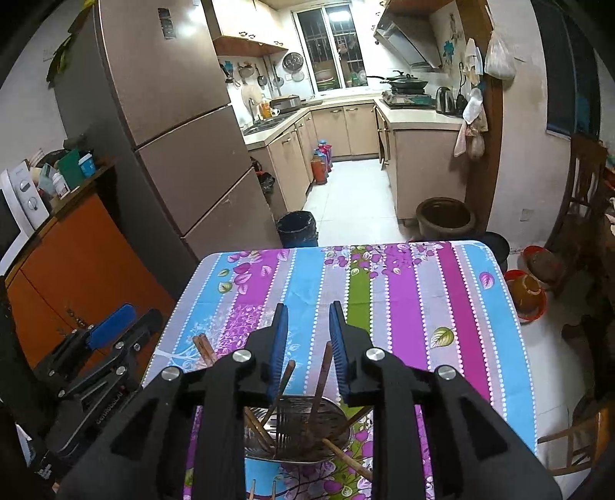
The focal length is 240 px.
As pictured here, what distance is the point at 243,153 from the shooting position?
1.03 meters

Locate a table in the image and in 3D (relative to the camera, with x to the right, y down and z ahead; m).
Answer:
(404, 308), at (0.175, 0.100, 0.404)

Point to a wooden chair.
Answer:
(584, 185)

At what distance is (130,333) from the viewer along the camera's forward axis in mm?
123

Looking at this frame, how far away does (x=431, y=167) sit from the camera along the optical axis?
129.3 cm

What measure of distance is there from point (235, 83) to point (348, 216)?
1790 millimetres

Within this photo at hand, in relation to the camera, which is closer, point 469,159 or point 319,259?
point 319,259

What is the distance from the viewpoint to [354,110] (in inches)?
92.88

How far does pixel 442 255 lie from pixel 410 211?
123.9 cm

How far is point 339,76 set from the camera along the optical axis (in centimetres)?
254.6

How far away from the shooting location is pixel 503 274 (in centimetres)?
103.3

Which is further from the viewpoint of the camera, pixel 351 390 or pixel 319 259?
pixel 319 259

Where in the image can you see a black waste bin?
(298, 229)

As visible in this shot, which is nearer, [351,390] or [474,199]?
[351,390]

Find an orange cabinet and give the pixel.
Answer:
(77,254)

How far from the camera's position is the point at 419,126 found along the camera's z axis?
113.0 centimetres

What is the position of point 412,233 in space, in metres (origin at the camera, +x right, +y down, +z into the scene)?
(0.766, -0.154, 1.627)

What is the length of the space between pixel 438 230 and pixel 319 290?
99.4 cm

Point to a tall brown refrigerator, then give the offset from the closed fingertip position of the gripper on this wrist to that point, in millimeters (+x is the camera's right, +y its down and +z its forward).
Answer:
[173,127], offset (-467, -471, 497)

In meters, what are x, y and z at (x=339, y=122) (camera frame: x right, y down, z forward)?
(0.361, -1.578, 2.505)

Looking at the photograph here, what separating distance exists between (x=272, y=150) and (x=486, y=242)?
1.53 meters

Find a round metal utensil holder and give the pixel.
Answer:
(296,427)

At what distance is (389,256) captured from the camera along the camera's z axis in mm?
505
